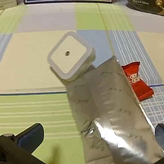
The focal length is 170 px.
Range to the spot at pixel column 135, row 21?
Roughly 434 millimetres.
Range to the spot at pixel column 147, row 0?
Roughly 460 millimetres.
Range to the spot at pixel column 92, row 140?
Roughly 166 millimetres.
